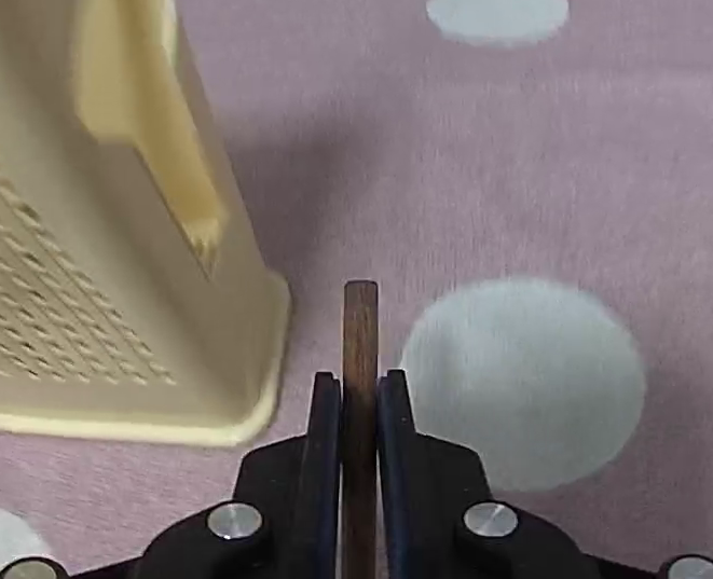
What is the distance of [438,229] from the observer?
0.227 metres

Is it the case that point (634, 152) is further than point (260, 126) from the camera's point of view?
No

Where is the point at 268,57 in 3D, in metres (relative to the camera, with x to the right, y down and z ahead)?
(-0.044, -0.115, 0.314)

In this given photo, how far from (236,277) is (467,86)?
0.483 feet

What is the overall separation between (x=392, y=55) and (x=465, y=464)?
0.243 metres

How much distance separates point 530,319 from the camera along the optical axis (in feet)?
0.652

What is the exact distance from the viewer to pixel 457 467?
0.090m

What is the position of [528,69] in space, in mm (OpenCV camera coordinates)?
(75, -94, 270)

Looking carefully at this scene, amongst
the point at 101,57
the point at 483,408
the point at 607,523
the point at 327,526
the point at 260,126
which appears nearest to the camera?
the point at 327,526

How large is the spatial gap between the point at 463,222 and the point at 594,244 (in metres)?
0.046

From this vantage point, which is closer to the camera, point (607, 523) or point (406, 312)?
point (607, 523)

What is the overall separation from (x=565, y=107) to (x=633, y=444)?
0.143m

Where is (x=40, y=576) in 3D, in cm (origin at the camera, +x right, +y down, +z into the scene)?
(-3.5, 3.3, 6.4)

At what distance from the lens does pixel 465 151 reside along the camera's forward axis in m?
0.247

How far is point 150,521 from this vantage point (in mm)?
181

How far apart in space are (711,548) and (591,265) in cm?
9.8

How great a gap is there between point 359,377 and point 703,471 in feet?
0.337

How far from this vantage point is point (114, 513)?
184mm

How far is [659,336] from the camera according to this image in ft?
0.610

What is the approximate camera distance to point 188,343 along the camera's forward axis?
0.507 ft

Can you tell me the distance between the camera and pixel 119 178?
0.115 meters

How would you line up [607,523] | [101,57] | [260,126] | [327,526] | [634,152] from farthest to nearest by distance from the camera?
[260,126] > [634,152] > [607,523] > [101,57] > [327,526]

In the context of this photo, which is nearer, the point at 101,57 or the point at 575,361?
the point at 101,57
